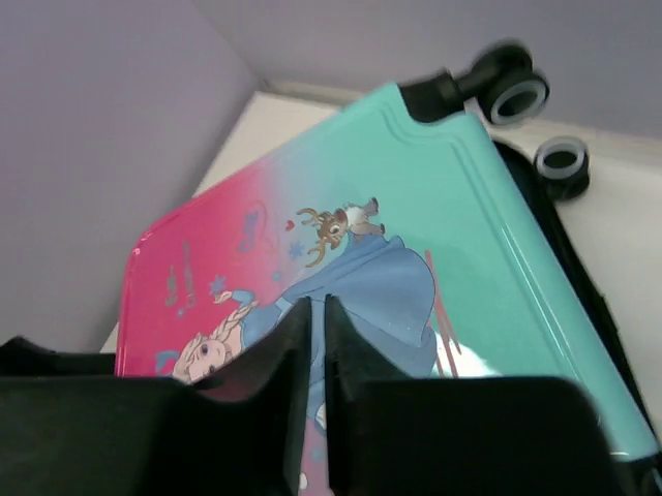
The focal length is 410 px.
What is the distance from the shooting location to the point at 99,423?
0.115ft

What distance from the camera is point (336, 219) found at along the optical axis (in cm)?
29.9

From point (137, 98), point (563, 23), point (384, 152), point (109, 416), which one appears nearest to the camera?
point (109, 416)

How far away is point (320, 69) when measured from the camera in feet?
2.274

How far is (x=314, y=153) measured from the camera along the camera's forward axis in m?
0.335

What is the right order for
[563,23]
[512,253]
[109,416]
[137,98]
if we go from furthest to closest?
1. [137,98]
2. [563,23]
3. [512,253]
4. [109,416]

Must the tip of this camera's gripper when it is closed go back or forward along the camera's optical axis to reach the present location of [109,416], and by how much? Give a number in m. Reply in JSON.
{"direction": "back", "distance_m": 0.113}

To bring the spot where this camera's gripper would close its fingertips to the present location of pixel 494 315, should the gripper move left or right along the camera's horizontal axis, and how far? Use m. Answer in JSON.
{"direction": "right", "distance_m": 0.093}

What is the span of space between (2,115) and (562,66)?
0.710m

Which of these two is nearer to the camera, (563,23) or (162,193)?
(563,23)

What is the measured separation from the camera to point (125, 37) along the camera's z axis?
0.629 metres

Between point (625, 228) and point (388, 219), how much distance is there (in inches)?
11.69

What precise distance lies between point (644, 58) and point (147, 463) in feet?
1.602

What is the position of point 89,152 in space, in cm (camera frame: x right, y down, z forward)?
(-39.5, -16.0, 65.6)

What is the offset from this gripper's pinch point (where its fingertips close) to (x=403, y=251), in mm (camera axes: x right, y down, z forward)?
(51, -19, 113)

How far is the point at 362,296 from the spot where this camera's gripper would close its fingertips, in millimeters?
120

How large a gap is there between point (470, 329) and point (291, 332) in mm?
138

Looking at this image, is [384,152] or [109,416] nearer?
[109,416]

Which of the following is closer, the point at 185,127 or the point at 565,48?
the point at 565,48

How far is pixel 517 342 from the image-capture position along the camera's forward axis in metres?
0.211

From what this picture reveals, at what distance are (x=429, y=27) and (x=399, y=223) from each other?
1.070 ft

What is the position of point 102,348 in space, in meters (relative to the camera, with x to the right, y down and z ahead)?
(-0.439, 0.187, 0.774)

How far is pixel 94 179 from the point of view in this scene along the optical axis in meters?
0.677

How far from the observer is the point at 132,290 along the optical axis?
1.280 ft

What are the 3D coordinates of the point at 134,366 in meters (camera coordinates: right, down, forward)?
(-0.172, 0.100, 0.351)

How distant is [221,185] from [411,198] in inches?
7.51

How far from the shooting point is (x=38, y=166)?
2.012ft
